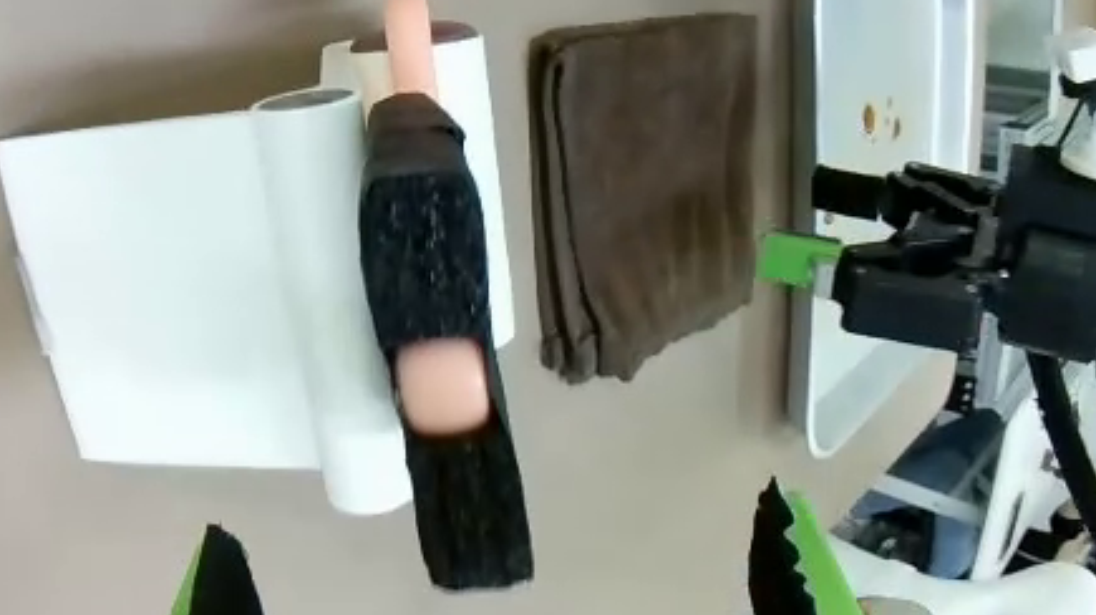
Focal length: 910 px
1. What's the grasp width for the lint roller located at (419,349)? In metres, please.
Around 0.020 m across.
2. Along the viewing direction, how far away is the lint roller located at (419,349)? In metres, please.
0.152 m.
